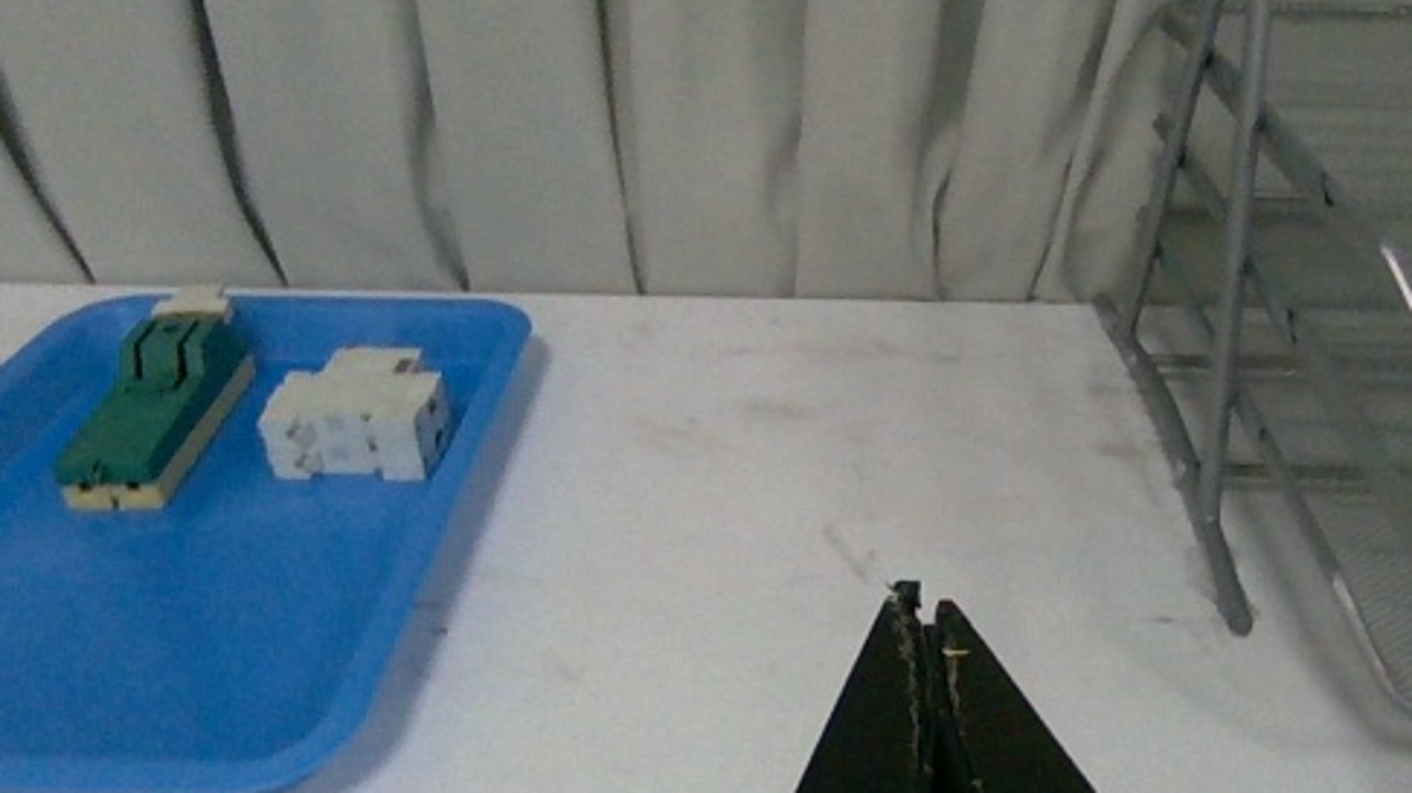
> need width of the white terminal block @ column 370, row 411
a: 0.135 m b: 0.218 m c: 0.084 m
c
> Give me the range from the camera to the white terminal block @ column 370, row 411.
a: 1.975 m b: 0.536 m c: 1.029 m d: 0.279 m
b
